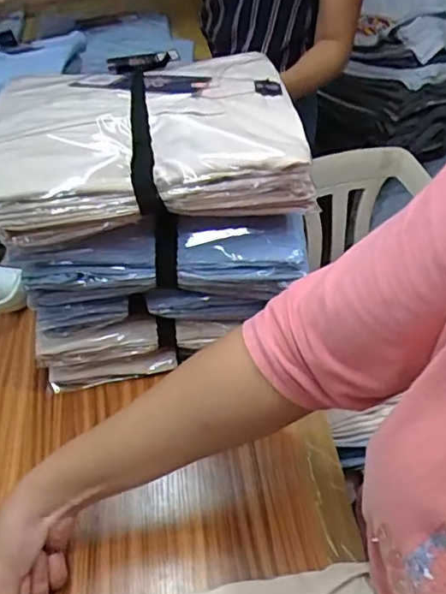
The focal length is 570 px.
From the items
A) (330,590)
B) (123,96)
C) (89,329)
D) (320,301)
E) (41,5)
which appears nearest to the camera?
(320,301)

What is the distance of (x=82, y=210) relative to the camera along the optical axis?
439 mm

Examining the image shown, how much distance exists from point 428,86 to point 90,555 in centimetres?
148.4

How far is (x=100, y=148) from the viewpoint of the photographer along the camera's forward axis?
1.471ft

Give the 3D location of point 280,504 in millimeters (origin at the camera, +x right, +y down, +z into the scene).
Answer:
(53, 191, 521)

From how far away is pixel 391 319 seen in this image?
303 mm

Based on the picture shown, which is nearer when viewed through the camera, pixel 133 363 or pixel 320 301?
pixel 320 301

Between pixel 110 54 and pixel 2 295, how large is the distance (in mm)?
538

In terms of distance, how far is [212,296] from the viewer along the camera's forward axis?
538mm

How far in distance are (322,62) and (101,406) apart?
2.242ft

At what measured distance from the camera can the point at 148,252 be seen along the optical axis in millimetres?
496

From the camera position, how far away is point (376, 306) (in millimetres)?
311

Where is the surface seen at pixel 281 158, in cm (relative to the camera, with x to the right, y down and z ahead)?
(4.5, -10.6, 43.7)

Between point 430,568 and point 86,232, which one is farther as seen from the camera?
point 86,232

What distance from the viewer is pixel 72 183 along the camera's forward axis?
0.43 meters

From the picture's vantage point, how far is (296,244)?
50.3 centimetres

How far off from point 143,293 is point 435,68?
53.03 inches

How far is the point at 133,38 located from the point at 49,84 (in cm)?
59.4

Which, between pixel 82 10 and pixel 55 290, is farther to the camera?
pixel 82 10

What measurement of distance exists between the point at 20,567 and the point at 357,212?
0.90 meters

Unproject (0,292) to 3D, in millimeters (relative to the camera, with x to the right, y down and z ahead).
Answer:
(-250, -5, 641)

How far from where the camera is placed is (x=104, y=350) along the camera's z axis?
1.839 feet

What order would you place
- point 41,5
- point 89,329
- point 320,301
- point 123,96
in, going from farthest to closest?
point 41,5
point 89,329
point 123,96
point 320,301
